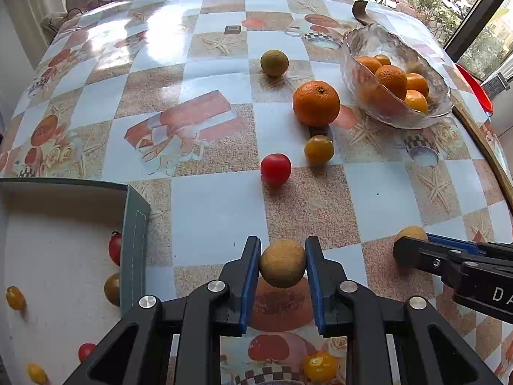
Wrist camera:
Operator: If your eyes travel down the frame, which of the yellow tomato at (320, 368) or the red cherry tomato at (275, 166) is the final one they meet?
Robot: The yellow tomato
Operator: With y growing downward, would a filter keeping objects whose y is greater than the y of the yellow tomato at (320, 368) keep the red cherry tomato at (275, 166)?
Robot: No
